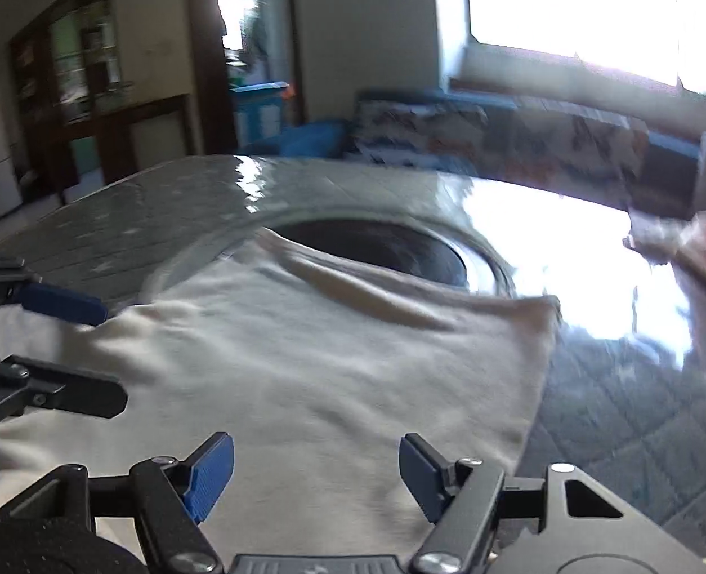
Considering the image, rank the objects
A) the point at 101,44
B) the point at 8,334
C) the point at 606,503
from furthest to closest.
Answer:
the point at 101,44 → the point at 8,334 → the point at 606,503

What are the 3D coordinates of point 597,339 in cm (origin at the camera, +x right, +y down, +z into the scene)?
(18.5, 3.3, 27.5)

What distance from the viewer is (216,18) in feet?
7.78

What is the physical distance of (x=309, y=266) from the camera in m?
0.36

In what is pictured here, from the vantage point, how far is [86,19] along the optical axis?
264.1 centimetres

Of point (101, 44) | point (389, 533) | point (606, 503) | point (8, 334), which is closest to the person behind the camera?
point (606, 503)

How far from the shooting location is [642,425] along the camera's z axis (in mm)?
201

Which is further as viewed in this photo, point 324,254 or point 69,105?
point 69,105

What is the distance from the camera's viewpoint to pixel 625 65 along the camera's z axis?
1.93 metres

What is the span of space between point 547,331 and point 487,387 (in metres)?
0.07

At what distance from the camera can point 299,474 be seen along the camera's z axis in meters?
0.18

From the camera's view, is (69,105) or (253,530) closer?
(253,530)

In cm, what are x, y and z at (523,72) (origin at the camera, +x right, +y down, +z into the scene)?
(103.8, -131.6, 214.7)

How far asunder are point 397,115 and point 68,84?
3951mm

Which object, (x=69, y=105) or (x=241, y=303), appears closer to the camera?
(x=241, y=303)

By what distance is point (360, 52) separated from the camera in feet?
6.50

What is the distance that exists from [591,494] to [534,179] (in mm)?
1801

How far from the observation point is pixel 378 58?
1.96 meters

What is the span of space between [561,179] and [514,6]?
143.8cm

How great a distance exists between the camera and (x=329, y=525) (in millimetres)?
154

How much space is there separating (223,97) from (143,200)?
97.65 inches

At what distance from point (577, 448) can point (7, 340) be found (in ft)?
1.45

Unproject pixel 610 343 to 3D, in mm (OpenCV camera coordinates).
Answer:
(195, 36, 270)
